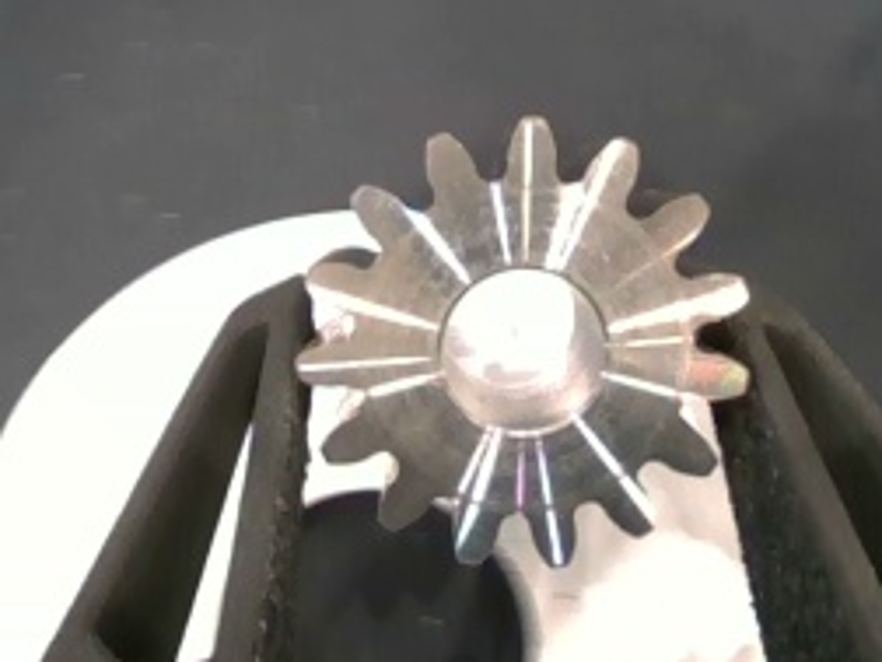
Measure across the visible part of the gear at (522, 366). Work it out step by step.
True span ~ 3.7 cm
Edges: (517, 511), (532, 119)
Span in the image = sqrt((532 - 517)**2 + (511 - 119)**2) = 392 px
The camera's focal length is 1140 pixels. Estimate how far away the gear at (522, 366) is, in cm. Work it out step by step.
Depth = focal length * true span / span in the image = 1140 * 3.7 / 392 = 10.8 cm
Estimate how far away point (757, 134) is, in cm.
17.4
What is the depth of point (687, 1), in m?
0.173
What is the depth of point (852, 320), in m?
0.175
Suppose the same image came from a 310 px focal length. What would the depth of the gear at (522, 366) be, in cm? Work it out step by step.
Depth = focal length * true span / span in the image = 310 * 3.7 / 392 = 2.9 cm
